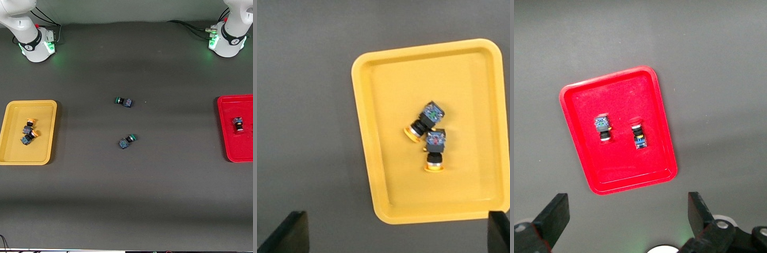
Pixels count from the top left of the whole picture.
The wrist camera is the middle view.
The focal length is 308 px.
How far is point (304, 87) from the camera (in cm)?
59.9
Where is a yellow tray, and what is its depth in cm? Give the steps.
Pixel: (474, 81)
Endpoints: (424, 45), (443, 220)
Size in pixels = √((443 − 424)² + (220 − 45)²) = 176 px
Real size ≈ 33.4 cm
Depth = focal length × real size / size in pixels = 308 × 33.4 / 176 = 58.4 cm
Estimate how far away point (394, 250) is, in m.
0.652
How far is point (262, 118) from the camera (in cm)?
62.2
